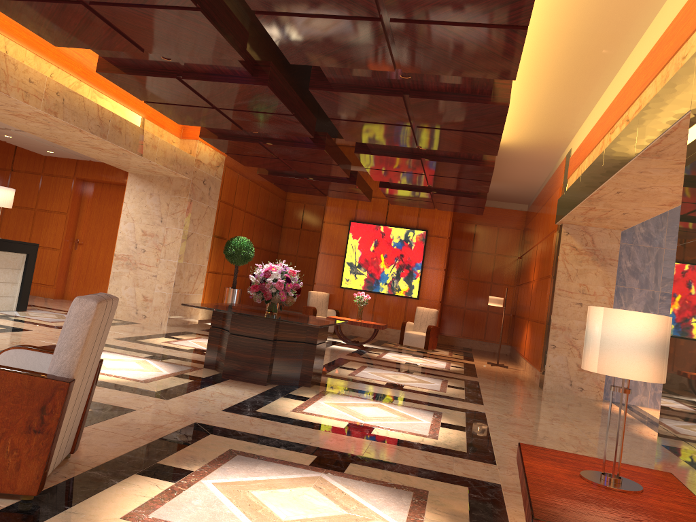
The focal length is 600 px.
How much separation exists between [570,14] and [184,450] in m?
5.28

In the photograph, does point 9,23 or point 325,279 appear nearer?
point 9,23

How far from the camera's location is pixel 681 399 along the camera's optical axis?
3626 mm

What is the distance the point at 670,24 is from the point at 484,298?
1211cm

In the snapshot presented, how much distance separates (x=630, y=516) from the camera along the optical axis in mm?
2157

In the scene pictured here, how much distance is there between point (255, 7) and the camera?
4787 mm

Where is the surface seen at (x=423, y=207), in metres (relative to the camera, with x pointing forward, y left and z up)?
(14.13, -1.78, 0.69)

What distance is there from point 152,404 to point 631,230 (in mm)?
8053

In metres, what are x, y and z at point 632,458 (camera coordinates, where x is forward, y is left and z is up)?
(5.62, -2.66, -2.07)

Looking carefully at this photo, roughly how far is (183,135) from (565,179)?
22.8ft

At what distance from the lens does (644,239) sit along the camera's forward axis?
32.1 ft

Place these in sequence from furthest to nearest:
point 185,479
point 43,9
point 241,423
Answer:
point 43,9 → point 241,423 → point 185,479

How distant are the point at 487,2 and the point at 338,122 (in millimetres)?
3790

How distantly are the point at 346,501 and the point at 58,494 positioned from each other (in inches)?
59.0

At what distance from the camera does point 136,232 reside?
11313mm

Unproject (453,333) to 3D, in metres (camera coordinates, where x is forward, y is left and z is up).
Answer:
(16.77, -2.94, -2.69)

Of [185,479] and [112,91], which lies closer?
[185,479]

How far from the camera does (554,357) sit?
9.71 metres

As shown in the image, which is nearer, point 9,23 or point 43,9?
point 43,9

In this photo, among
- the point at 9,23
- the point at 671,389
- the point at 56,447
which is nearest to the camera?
the point at 56,447

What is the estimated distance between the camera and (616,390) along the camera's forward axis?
2.58 m

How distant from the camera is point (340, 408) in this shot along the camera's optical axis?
19.5 ft

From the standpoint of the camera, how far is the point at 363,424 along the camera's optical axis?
5395 mm
